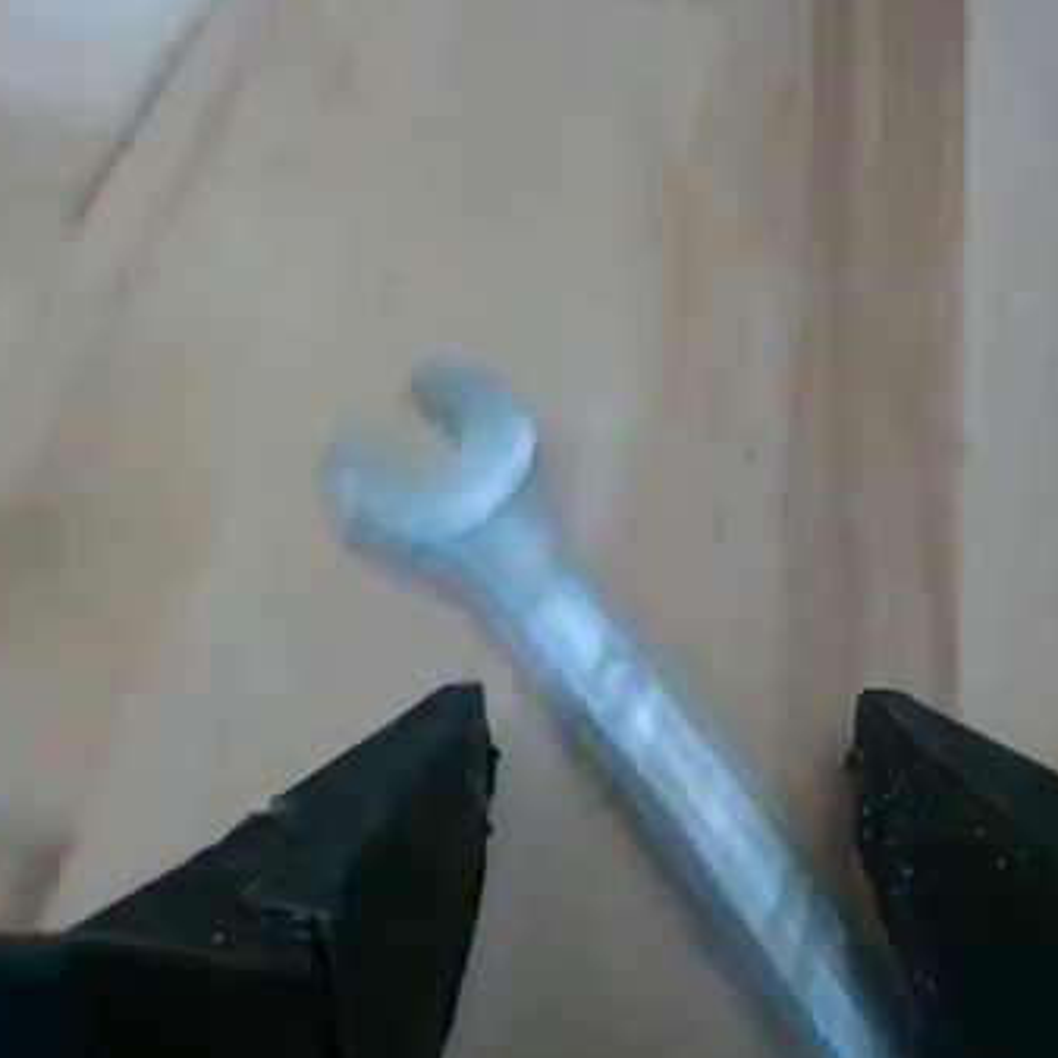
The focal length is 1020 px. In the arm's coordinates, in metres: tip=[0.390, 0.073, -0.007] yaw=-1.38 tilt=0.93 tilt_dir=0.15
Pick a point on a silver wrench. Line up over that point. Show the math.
Silver wrench: at (459, 525)
Spot straight below the gripper: (672, 733)
Error right in the image ≈ -0.024 m
Error up in the image ≈ 0.024 m
Image right, in the arm's axes = (cos(yaw), sin(yaw)) = (cos(-1.38), sin(-1.38)) = (0.190, -0.982)
Image up, in the arm's axes = (-sin(yaw), cos(yaw)) = (0.982, 0.190)
Move = error right · image right + error up · image up = -0.024 · (0.190, -0.982) + 0.024 · (0.982, 0.190) = (0.019, 0.028) m
Target = tip + move = (0.390, 0.073) + (0.019, 0.028) = (0.409, 0.101) m
Distance to move = √(0.019² + 0.028²) = 0.034 m
Lined up already (within 0.02 m)? 0.034 ≥ 0.02, so no
